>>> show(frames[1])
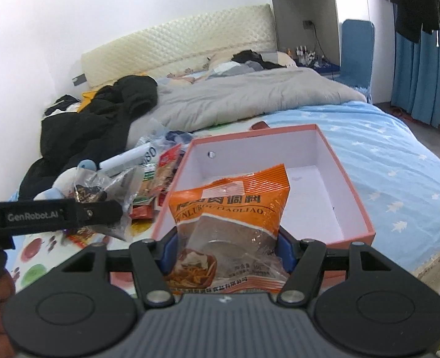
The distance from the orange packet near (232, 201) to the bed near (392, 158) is 60.3 cm.
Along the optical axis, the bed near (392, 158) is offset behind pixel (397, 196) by 10.7 cm.
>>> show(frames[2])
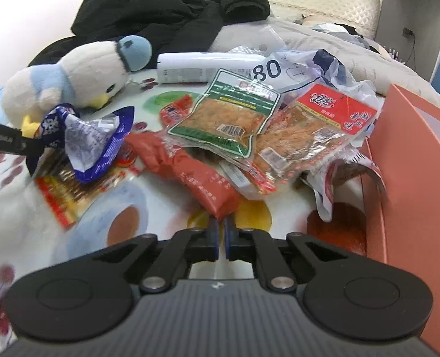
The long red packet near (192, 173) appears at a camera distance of 15.3 cm.
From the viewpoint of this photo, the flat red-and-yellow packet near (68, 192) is 19.5 cm away.
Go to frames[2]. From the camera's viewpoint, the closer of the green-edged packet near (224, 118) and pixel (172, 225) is pixel (172, 225).
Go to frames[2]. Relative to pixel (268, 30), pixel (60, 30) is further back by 54.0 cm.
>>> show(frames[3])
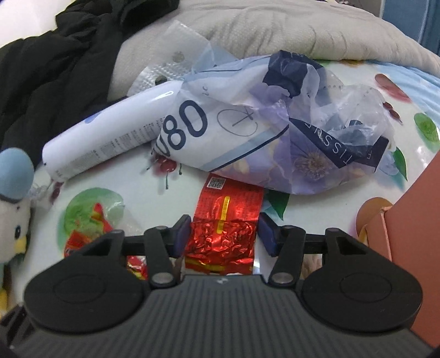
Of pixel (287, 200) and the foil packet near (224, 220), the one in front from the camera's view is the foil packet near (224, 220).
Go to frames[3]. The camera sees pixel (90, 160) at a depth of 22.4 cm.
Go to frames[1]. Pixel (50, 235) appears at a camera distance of 53.9 cm.
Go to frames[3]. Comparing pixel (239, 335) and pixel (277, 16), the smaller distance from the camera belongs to pixel (239, 335).
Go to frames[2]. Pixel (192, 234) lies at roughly 9.6 cm from the camera.
